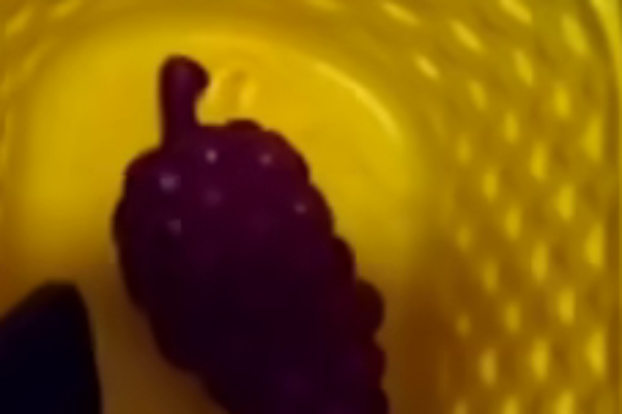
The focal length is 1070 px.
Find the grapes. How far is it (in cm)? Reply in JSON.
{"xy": [256, 294], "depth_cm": 31.1}
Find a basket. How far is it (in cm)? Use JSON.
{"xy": [576, 56], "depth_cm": 31.3}
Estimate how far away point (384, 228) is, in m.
0.363
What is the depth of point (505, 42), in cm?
33.6
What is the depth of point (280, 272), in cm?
31.7
